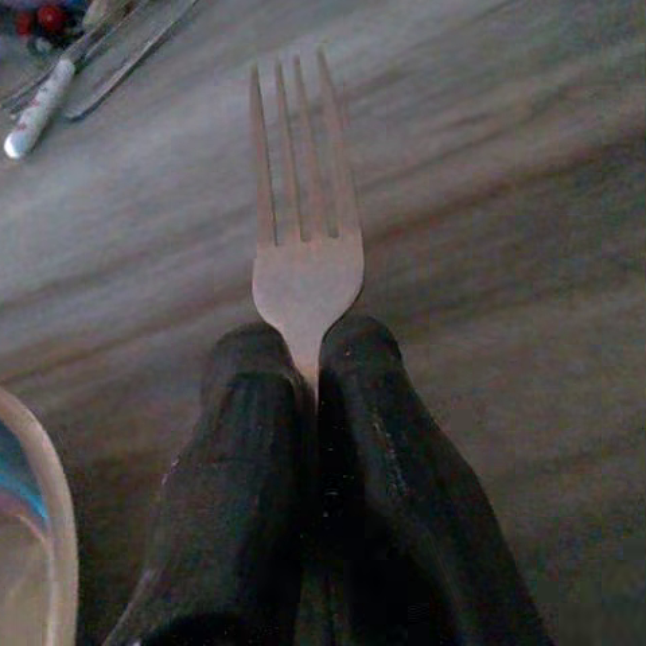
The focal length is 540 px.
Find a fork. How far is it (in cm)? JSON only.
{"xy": [306, 281], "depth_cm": 11.4}
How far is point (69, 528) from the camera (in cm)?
9.6
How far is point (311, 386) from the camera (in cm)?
10.0
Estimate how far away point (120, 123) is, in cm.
21.6
